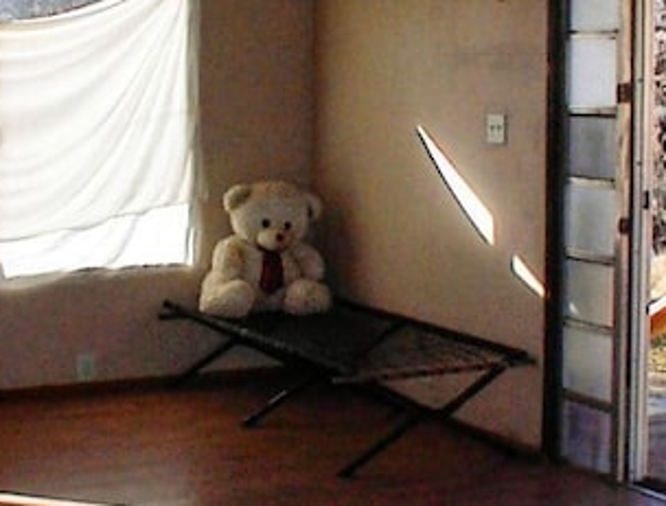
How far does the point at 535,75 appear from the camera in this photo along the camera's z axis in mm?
5641

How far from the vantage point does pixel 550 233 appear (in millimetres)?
5634

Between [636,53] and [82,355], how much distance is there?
2.85 m

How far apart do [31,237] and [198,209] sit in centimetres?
79

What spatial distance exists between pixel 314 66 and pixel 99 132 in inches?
45.9

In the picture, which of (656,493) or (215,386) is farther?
(215,386)

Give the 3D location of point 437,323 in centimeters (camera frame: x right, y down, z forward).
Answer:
(43, 29, 632)

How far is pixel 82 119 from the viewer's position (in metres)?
6.46

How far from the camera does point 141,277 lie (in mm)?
6775

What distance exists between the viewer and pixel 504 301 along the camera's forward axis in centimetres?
589

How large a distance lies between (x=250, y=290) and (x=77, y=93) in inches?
44.7

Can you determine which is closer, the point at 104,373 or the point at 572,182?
the point at 572,182

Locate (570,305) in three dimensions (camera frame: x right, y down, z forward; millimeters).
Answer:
(873, 192, 5635)

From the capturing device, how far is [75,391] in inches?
262

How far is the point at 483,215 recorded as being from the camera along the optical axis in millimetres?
5991

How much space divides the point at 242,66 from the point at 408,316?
141 centimetres

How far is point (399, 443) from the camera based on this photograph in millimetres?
5859

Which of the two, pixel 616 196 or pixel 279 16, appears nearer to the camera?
pixel 616 196

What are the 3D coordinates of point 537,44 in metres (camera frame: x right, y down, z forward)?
(0.76, -0.77, 5.63)

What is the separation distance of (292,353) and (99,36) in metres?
1.68

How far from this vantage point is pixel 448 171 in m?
6.16
